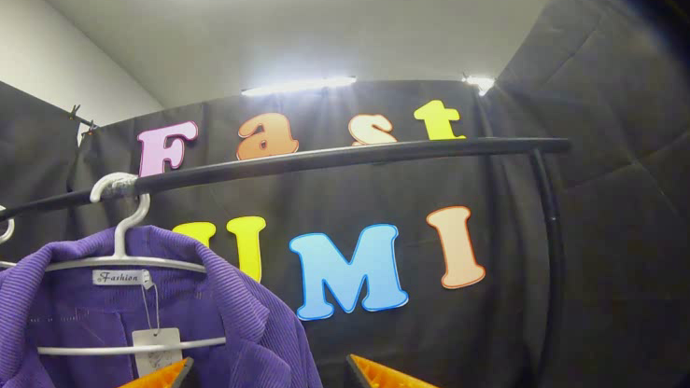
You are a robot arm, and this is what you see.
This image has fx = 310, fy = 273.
- distant one of point (302, 276), point (234, 338): point (302, 276)
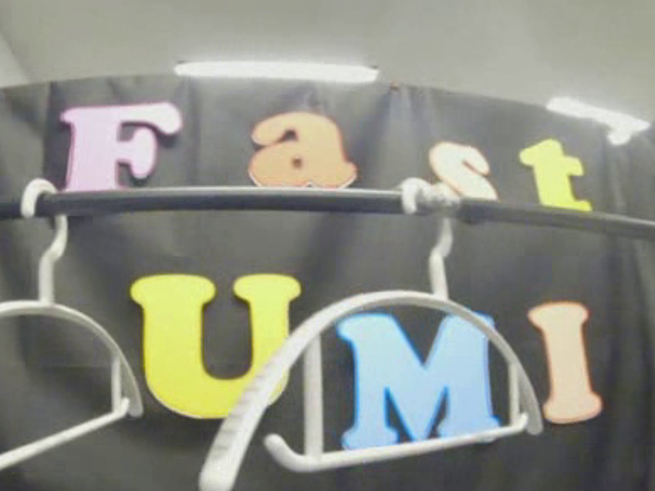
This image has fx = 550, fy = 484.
- distant one of point (340, 161), point (237, 16): point (237, 16)
